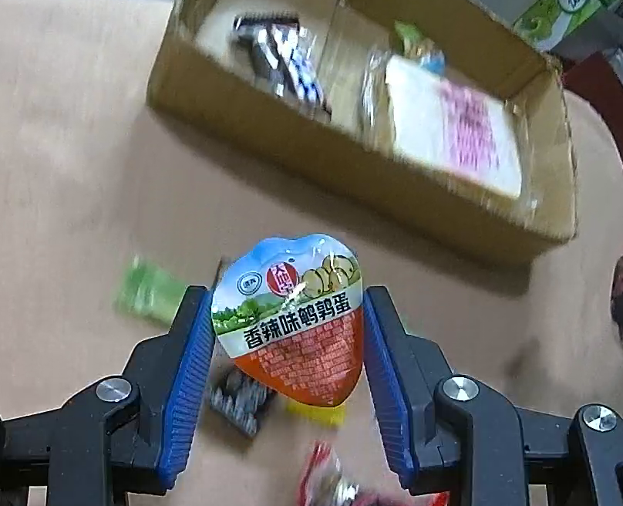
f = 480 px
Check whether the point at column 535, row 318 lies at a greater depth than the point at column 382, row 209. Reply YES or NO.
YES
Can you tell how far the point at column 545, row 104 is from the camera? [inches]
About 12.5 inches
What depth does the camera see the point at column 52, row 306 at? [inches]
About 7.1 inches
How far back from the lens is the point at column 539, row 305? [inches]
About 12.4 inches
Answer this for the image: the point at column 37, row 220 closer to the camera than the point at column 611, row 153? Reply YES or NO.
YES
